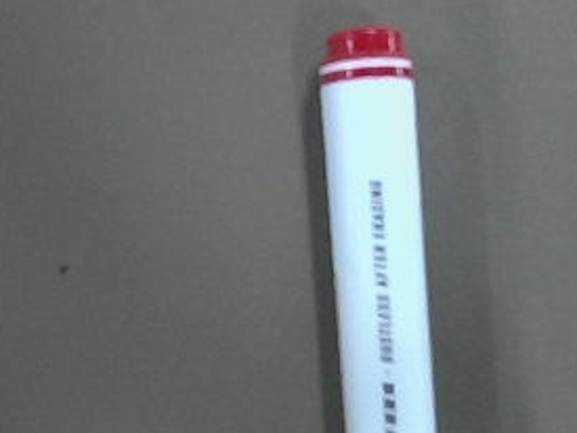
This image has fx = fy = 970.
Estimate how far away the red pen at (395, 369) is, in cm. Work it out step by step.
Actual span ≈ 1.5 cm
Edges: (340, 373), (432, 367)
Span in the image = √((432 − 340)² + (373 − 367)²) = 92 px
Distance = focal length × actual span ÷ span in the image = 970 × 1.5 ÷ 92 = 15.8 cm
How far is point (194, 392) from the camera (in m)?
0.171
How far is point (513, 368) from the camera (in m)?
0.173
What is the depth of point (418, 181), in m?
0.164
